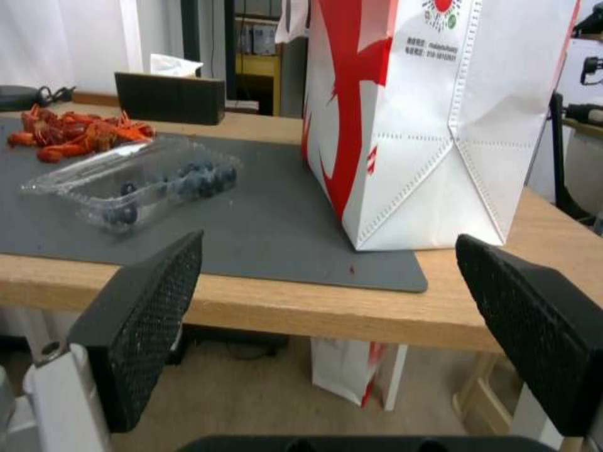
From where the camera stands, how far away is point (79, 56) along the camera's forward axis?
796 mm

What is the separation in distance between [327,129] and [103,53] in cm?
73.0

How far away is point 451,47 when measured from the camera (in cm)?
28.2

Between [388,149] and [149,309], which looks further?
[388,149]

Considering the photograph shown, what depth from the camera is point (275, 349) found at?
1.279m

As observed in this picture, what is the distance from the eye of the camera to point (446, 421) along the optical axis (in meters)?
1.119

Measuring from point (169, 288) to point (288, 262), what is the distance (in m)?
0.223

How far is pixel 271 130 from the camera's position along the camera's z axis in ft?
2.423

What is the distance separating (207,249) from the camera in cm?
31.6

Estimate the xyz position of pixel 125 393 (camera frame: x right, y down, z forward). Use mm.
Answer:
(-40, 28, 69)

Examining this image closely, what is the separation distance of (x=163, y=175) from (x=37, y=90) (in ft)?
1.861

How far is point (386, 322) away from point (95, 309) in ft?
0.758

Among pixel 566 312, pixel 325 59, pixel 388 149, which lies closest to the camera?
pixel 566 312

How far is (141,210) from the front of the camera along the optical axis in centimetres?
32.9

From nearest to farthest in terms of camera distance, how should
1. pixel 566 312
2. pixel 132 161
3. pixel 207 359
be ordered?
pixel 566 312 → pixel 132 161 → pixel 207 359

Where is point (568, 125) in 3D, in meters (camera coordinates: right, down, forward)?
(1.083, -0.322, 1.220)

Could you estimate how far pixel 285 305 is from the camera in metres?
0.265

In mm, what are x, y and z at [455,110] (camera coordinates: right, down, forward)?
(155, -91, 304)

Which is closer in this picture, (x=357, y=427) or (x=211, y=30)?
(x=357, y=427)

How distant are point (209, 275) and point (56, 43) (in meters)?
0.888

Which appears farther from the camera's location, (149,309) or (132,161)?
(132,161)

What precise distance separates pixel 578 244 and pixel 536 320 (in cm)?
44.0

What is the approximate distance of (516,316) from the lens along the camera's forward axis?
0.294 feet
